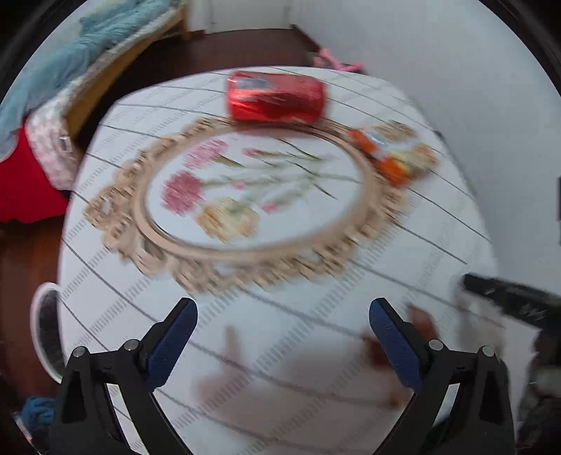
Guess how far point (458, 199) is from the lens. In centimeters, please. 22cm.
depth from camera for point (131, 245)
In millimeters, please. 163mm.
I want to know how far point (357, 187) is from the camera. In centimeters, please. 21cm.
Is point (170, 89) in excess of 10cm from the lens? Yes.
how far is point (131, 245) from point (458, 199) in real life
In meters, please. 0.40m.
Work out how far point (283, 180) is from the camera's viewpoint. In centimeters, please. 20cm.
